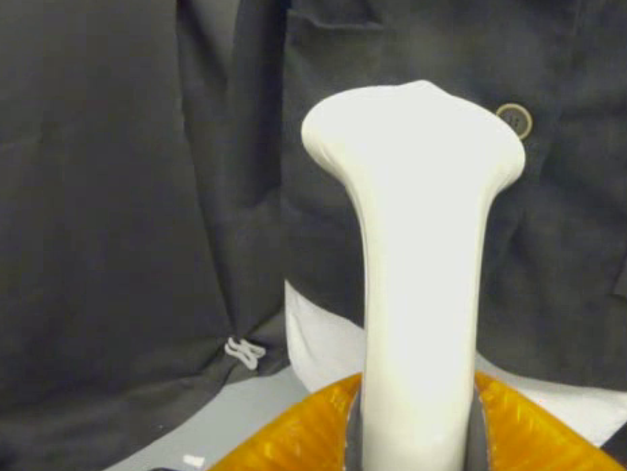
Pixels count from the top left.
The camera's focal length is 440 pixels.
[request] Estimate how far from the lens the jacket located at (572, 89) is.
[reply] 189 millimetres.
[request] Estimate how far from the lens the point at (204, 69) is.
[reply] 833 millimetres.
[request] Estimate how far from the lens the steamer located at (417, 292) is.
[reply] 120 millimetres.
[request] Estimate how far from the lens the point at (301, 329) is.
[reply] 399 millimetres.
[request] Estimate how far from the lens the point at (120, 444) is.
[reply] 1057 millimetres.
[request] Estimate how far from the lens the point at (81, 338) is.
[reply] 984 millimetres.
